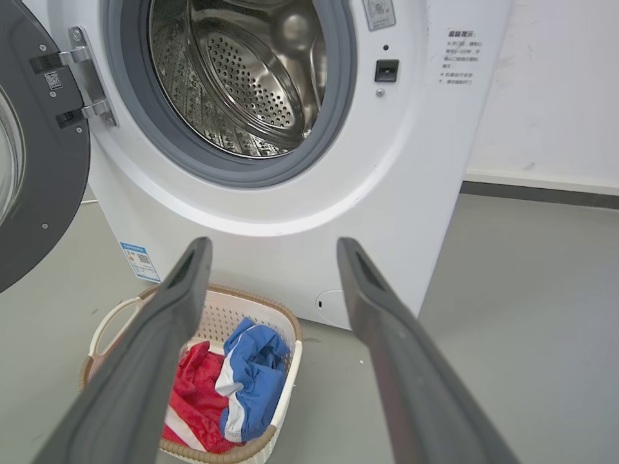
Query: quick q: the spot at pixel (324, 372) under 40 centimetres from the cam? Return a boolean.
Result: false
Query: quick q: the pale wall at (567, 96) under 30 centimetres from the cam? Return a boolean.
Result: false
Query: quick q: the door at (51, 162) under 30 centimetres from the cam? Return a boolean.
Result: false
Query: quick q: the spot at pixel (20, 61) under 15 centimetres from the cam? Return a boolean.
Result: false
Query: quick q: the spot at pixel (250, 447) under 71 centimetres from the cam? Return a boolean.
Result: true
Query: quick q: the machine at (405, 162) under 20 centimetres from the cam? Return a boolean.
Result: false
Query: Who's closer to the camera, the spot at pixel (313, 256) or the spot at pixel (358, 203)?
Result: the spot at pixel (358, 203)
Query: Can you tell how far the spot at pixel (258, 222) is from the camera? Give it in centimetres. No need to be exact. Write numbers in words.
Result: fifty-two centimetres
